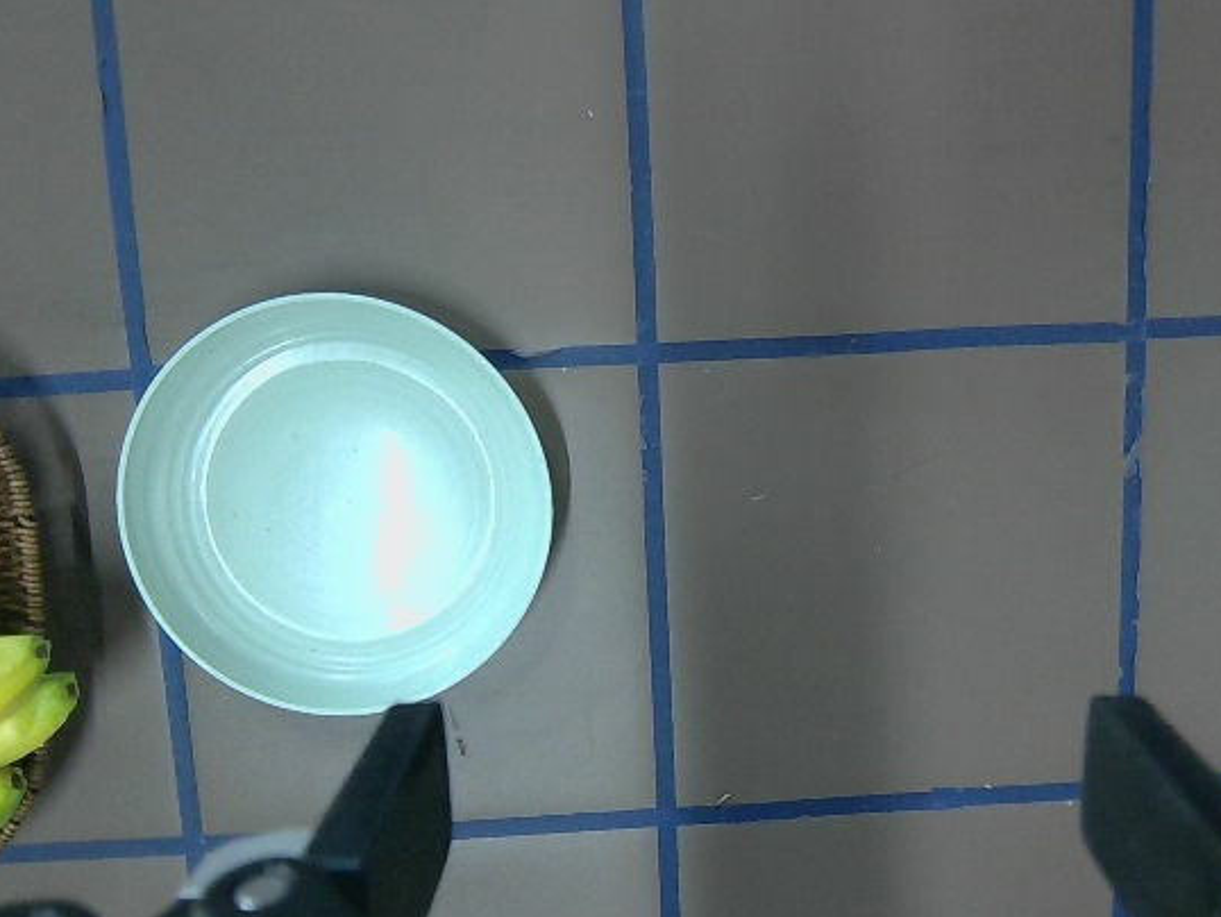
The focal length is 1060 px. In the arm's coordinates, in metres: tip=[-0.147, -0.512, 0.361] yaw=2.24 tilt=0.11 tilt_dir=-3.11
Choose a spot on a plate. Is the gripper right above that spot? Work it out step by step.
Plate: at (334, 500)
Spot straight below the gripper: (681, 455)
Offset right in the image ≈ -0.166 m
Offset up in the image ≈ -0.018 m
Image right, in the arm's axes = (cos(yaw), sin(yaw)) = (cos(2.24), sin(2.24)) = (-0.620, 0.784)
Image up, in the arm's axes = (-sin(yaw), cos(yaw)) = (-0.784, -0.620)
Move = offset right · image right + offset up · image up = -0.166 · (-0.620, 0.784) + (-0.018) · (-0.784, -0.620) = (0.117, -0.119) m
Goal = tip + move = (-0.147, -0.512) + (0.117, -0.119) = (-0.030, -0.631) m
Length of the move = √(0.117² + (-0.119)²) = 0.167 m
Lined up (within 0.02 m)? 0.167 ≥ 0.02, so no
